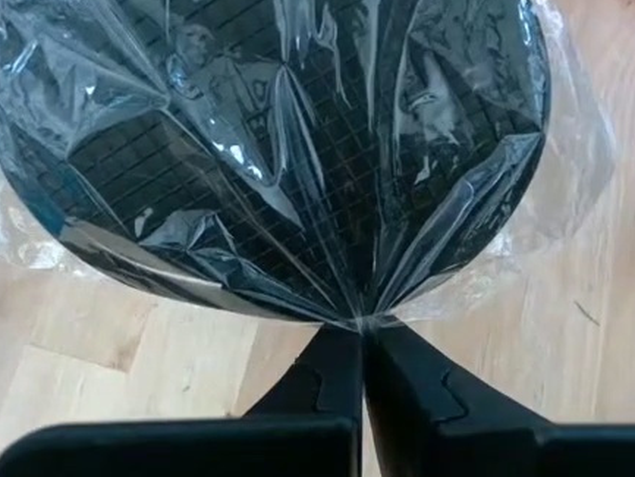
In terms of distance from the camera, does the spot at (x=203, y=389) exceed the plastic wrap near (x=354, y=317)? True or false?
True
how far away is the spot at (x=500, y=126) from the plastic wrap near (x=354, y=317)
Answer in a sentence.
The vector from the plastic wrap near (x=354, y=317) to the spot at (x=500, y=126) has a length of 1.9 inches.
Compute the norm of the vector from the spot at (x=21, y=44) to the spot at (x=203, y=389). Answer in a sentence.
Measured point to point, the spot at (x=21, y=44) and the spot at (x=203, y=389) are 5.6 inches apart.
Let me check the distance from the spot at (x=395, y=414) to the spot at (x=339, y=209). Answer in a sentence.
The real-world distance between the spot at (x=395, y=414) and the spot at (x=339, y=209) is approximately 1.5 inches.
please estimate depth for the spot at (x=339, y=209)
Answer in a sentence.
By my estimate, the spot at (x=339, y=209) is 3.7 inches from the camera.
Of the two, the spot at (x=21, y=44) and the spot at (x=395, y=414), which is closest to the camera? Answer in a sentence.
Depth-wise, of the spot at (x=21, y=44) and the spot at (x=395, y=414), the nearer is the spot at (x=395, y=414).
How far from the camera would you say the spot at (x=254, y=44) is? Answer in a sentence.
The estimated depth of the spot at (x=254, y=44) from the camera is 3.8 inches.
